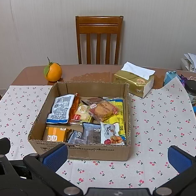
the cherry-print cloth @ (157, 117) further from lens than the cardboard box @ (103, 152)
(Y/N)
Y
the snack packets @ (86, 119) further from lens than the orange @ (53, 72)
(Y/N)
N
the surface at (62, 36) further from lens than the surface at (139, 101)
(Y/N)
Y
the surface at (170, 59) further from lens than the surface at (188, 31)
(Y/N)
Y
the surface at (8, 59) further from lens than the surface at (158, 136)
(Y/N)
Y
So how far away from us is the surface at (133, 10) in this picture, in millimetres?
1127
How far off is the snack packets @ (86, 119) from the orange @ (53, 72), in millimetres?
299
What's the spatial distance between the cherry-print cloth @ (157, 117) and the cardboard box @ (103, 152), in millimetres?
247
